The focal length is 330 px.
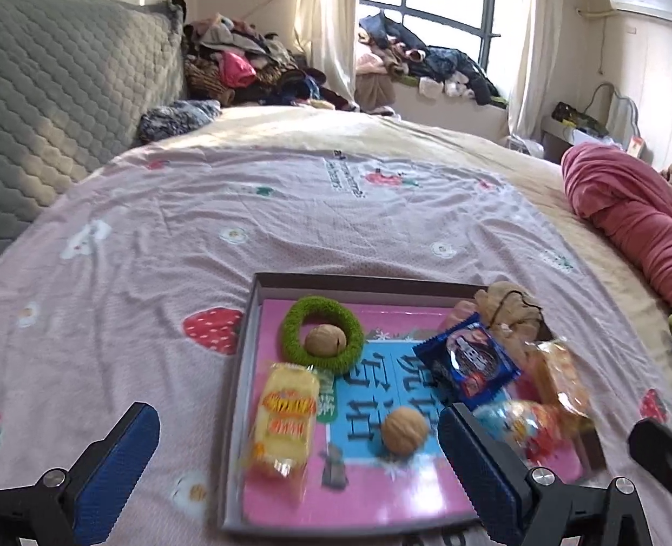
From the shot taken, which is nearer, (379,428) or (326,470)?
(326,470)

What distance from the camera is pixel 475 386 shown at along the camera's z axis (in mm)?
243

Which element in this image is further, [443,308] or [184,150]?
[184,150]

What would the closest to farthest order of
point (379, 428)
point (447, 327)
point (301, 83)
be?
point (379, 428) → point (447, 327) → point (301, 83)

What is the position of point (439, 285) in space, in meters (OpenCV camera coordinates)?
(0.109, 0.012, 0.342)

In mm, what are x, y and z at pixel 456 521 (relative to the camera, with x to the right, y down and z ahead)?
(81, 151, 157)

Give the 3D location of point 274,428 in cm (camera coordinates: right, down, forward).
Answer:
(-3.8, 9.9, 19.5)

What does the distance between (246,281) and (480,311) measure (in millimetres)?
240

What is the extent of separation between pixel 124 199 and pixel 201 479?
46.2 centimetres

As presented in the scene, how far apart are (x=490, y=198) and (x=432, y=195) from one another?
0.520 feet

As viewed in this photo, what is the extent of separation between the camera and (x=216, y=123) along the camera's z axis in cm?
106.4

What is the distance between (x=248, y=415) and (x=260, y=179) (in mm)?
436

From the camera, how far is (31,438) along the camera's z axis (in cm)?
15.3

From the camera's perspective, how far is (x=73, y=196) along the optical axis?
44.7 cm

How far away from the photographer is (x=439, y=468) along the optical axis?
0.206 metres

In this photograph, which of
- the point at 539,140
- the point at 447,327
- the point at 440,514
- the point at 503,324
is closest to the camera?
the point at 440,514

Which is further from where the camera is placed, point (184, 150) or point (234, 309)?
point (184, 150)

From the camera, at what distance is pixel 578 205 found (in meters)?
0.735

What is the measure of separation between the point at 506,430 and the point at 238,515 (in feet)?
0.602

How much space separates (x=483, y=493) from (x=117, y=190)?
623 millimetres

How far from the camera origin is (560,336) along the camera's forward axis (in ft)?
1.102

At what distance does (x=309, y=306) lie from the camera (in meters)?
0.297

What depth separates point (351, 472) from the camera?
0.658 feet
